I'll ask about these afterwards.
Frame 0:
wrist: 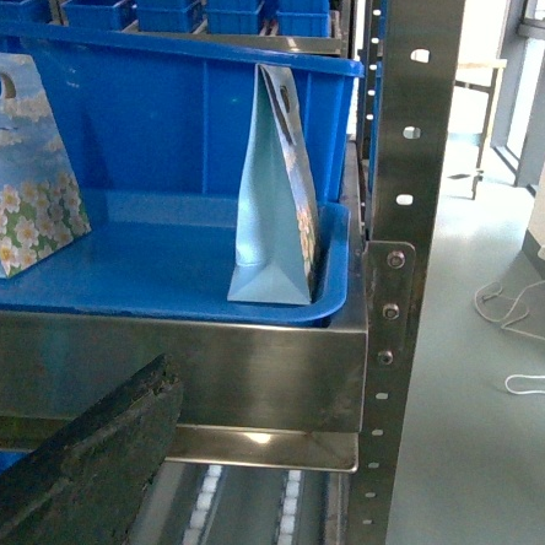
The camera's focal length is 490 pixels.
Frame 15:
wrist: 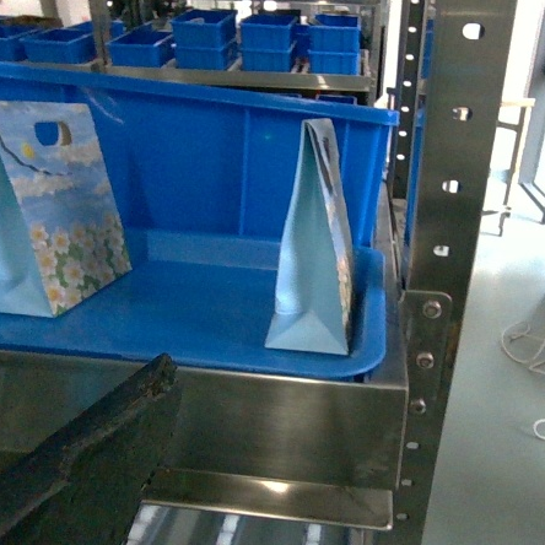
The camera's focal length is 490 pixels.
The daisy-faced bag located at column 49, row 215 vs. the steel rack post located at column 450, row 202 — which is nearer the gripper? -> the steel rack post
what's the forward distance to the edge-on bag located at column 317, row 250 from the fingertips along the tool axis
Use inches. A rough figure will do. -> approximately 8 inches
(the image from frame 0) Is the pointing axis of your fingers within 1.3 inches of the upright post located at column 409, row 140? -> no
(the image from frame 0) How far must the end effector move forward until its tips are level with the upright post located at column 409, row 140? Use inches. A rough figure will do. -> approximately 11 inches
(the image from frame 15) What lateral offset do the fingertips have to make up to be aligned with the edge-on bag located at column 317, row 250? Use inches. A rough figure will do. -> left 1 inch
